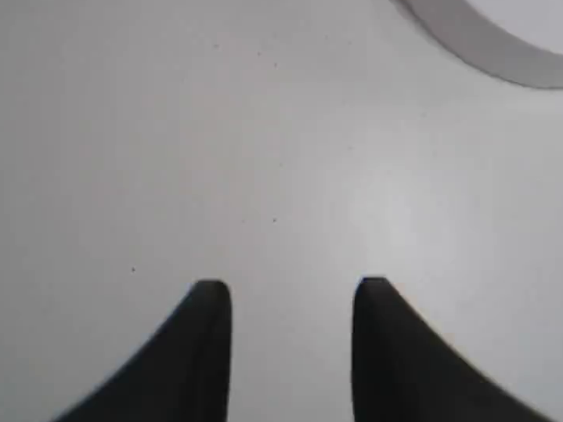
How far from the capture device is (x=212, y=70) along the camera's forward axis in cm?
27.2

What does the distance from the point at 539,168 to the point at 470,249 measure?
0.047m

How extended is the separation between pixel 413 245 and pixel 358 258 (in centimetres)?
2.3

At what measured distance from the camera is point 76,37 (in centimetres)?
26.5

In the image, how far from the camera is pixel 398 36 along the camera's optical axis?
11.40 inches

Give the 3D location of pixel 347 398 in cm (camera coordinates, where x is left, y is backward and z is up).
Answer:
(-2.3, -25.7, -6.6)

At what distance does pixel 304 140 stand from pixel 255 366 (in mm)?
86

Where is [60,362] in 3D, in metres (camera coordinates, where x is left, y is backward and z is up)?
(0.074, -0.242, -0.050)

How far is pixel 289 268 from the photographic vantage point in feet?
0.860

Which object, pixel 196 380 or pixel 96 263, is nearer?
pixel 196 380

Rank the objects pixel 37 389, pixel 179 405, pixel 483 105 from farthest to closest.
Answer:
pixel 483 105
pixel 37 389
pixel 179 405

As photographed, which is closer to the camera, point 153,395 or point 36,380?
point 153,395

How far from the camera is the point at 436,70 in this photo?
0.289 m

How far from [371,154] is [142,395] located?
207mm

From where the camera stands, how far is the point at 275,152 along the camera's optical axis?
27.0cm

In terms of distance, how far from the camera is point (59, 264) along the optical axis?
0.814 feet

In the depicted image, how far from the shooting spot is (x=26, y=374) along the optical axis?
240 millimetres

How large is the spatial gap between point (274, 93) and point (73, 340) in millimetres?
117

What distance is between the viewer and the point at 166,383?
0.083 meters

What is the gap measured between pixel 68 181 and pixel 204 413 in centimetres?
18.1

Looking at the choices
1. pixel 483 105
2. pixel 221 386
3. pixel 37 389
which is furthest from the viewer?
pixel 483 105

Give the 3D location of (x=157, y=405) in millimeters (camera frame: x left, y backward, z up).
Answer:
(13, -78, -21)

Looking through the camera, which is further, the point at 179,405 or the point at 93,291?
the point at 93,291
